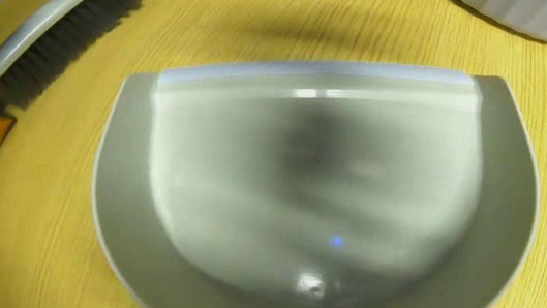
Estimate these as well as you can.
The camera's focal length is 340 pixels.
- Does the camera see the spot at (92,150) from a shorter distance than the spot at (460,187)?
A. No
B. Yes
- A
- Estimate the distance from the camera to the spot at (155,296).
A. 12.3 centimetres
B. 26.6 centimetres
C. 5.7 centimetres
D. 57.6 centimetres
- A
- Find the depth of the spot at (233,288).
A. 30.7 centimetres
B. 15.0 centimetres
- B
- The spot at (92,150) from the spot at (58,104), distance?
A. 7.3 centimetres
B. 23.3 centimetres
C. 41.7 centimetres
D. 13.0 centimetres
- A
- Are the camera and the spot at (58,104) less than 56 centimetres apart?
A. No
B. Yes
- B
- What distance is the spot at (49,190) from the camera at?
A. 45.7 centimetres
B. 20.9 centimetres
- B
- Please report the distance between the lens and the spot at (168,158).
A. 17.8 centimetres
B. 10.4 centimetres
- A
